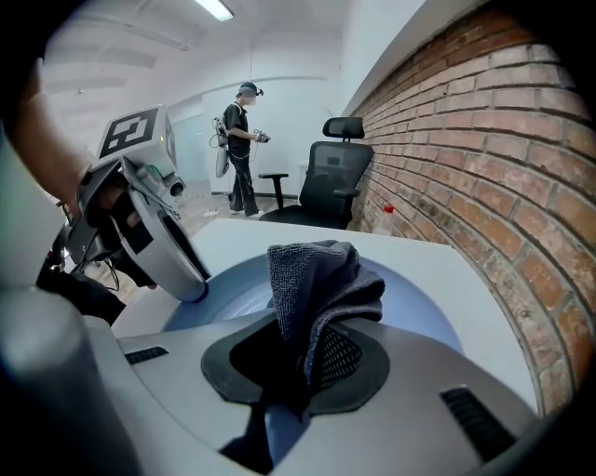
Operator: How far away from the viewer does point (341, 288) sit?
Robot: 9.3 cm
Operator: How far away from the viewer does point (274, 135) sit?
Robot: 197.6 cm
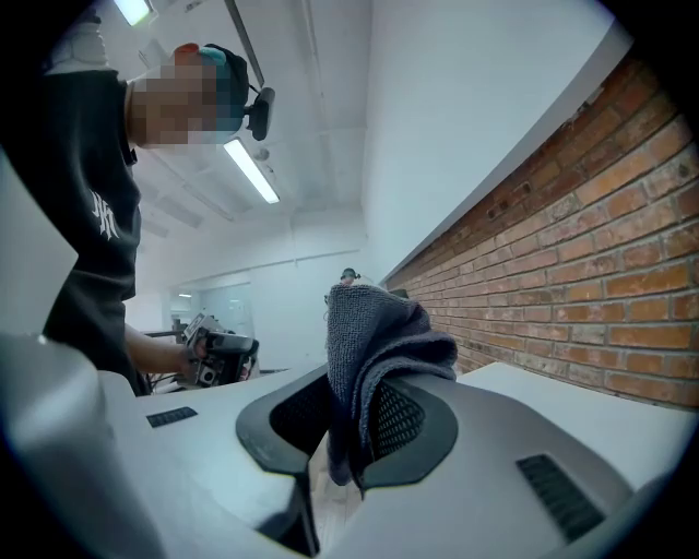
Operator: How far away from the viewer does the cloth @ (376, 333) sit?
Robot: 8.8 cm
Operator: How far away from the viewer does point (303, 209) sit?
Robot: 307.8 cm
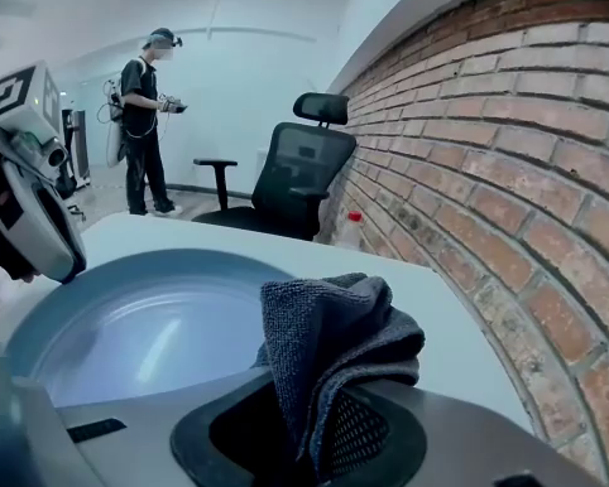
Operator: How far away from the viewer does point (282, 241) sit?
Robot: 27.4 cm
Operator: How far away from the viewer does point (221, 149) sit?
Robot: 215.8 cm
